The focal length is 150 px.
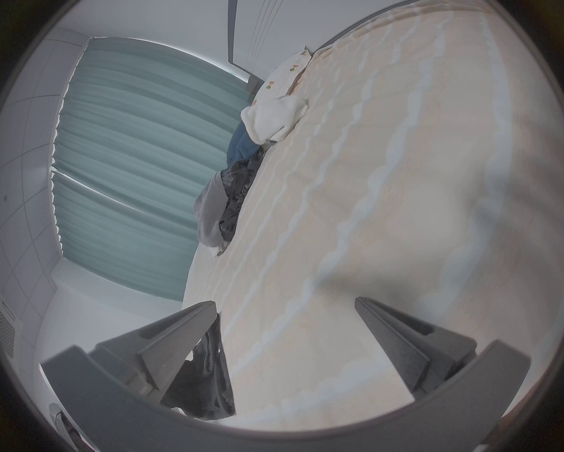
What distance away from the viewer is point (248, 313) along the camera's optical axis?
20.0 cm

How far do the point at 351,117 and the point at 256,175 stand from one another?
1.045 ft

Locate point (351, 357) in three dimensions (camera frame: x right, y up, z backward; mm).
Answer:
(45, -84, -73)

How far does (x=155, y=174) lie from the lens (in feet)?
4.110

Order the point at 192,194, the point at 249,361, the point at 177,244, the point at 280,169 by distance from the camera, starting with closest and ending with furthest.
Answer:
the point at 249,361, the point at 280,169, the point at 192,194, the point at 177,244

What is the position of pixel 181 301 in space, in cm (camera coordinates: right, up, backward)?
(-180.4, -135.5, -227.3)

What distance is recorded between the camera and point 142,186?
4.109ft

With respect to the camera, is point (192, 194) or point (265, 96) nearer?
point (265, 96)

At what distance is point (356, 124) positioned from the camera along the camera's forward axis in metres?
0.143

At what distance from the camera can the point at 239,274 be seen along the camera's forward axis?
27.2 centimetres

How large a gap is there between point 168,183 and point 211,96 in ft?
3.186

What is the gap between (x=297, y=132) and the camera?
27.8cm

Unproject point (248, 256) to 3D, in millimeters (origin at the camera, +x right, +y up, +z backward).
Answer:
(-58, -53, -265)

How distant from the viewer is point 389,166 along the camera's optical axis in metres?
0.099

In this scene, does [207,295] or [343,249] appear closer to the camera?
[343,249]

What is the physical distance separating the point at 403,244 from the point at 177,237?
84.20 inches

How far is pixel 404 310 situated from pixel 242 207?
1.332 feet

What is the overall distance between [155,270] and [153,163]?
155.1 centimetres

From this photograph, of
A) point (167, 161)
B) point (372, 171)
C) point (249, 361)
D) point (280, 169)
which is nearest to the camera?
point (372, 171)

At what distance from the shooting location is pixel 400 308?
0.214 feet

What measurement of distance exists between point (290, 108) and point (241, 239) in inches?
12.16

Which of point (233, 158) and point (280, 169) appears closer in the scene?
point (280, 169)

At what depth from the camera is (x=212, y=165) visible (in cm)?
142.3
